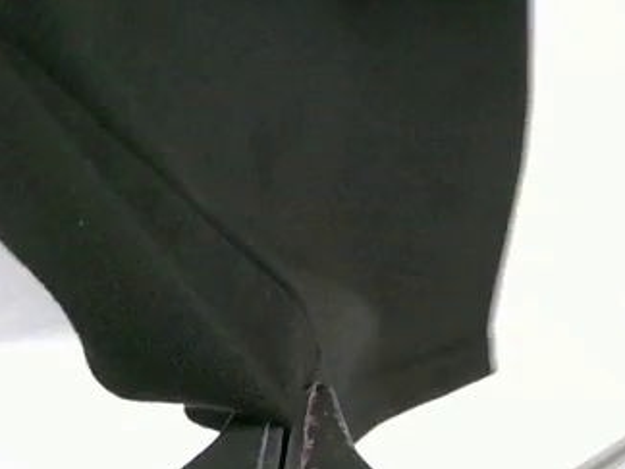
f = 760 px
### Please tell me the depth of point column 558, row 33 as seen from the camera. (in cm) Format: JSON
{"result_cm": 35.3}

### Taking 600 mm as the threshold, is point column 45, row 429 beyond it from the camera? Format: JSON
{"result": false}

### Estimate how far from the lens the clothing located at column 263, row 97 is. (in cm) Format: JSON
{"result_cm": 26.9}

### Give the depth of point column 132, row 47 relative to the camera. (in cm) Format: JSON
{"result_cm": 23.4}

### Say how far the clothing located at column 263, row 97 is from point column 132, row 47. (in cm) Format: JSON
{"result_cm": 5.2}

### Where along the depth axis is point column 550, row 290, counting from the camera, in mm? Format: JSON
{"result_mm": 420}

